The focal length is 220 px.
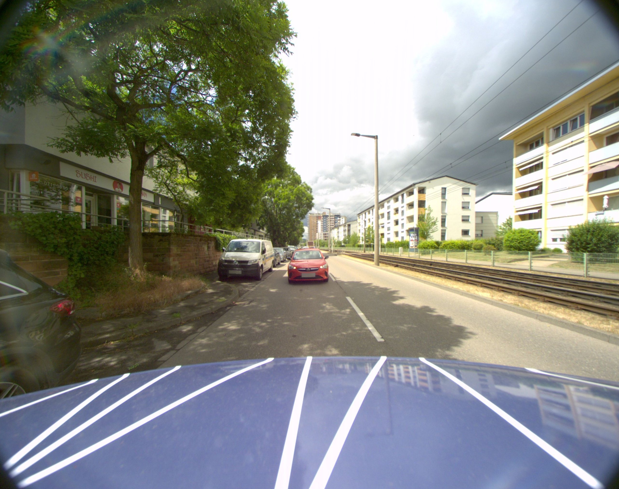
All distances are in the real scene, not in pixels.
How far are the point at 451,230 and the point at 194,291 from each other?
157 feet

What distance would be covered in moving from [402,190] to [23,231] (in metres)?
52.6

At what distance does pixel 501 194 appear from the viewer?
144 feet

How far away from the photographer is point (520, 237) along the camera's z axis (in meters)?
20.9

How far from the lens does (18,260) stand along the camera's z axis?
3.69 metres

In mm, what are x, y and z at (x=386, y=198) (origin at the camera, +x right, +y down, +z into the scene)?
(20020, -11882, 57116)

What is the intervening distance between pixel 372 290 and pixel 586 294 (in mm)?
7480

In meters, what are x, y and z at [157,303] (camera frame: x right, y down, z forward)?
(-3.48, 1.35, 5.01)

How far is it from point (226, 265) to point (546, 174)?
32.4m

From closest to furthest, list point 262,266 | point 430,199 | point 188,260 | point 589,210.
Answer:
1. point 188,260
2. point 262,266
3. point 589,210
4. point 430,199

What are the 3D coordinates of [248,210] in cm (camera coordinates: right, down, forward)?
(-213, -120, 769)

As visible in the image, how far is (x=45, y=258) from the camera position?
398 cm

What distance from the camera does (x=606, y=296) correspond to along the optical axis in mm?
7083

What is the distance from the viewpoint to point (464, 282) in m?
9.49

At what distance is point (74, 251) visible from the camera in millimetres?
4455

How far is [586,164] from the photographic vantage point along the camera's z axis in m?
19.2

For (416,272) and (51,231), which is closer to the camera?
(51,231)

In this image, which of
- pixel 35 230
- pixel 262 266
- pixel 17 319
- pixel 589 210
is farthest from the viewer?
pixel 589 210

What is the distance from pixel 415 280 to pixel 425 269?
7.42m

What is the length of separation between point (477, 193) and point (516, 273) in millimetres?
38356

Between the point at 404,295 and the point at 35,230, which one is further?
the point at 404,295

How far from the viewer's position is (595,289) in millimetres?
8544

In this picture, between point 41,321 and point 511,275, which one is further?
point 511,275
